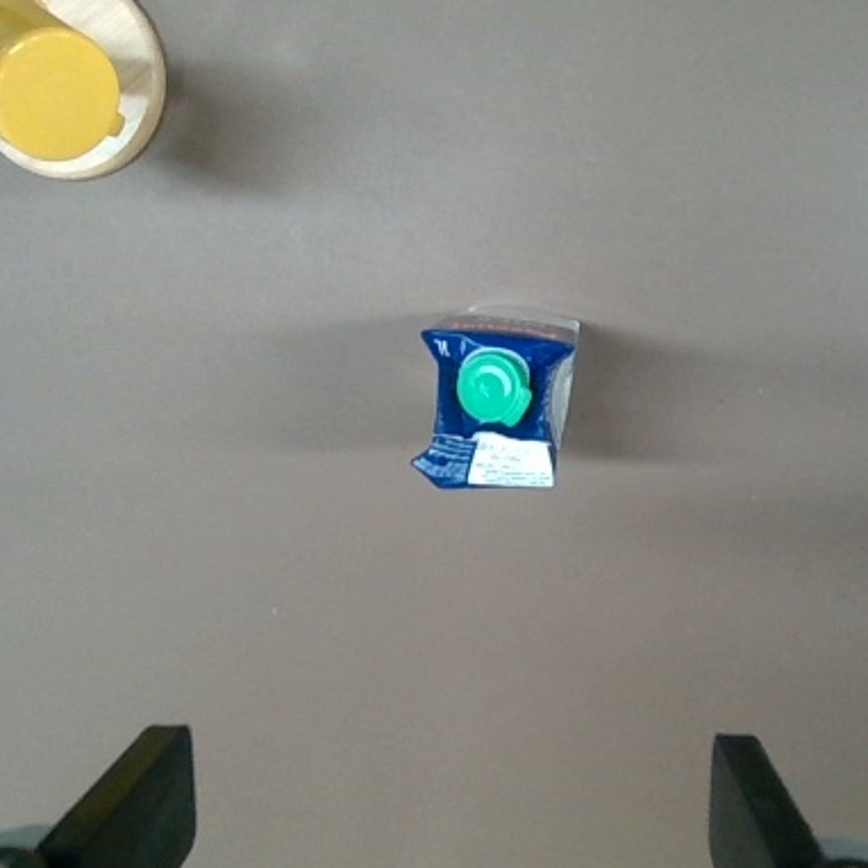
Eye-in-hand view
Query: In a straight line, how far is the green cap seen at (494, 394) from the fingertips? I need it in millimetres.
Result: 245mm
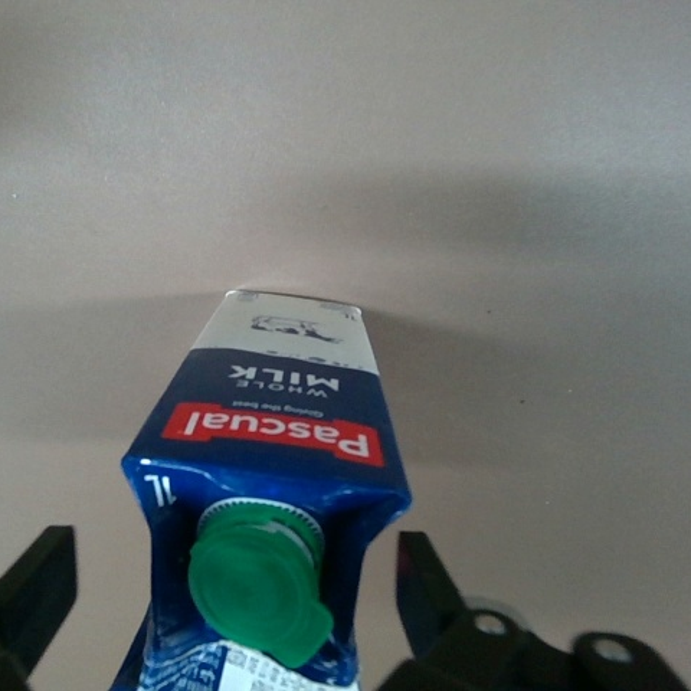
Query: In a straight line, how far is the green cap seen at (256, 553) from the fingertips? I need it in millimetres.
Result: 48mm
